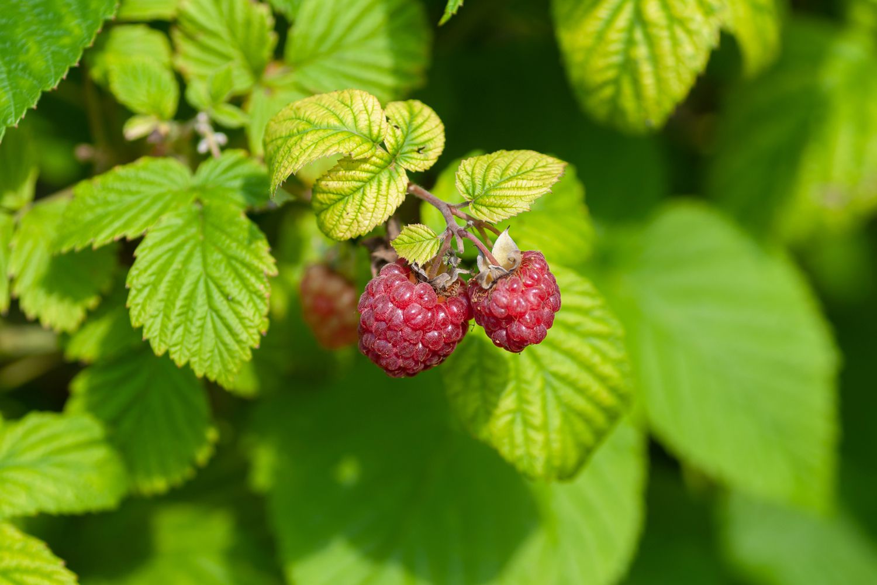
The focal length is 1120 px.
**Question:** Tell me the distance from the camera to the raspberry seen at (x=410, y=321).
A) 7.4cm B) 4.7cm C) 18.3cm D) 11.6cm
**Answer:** C

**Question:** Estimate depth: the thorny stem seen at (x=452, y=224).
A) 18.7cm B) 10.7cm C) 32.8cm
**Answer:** A

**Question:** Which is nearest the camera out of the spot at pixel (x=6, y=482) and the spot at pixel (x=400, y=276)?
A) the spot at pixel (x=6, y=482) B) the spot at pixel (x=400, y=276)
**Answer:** B

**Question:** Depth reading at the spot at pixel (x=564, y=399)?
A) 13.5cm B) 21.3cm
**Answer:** B

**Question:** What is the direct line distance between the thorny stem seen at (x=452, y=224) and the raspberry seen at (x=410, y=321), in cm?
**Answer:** 1.8cm.

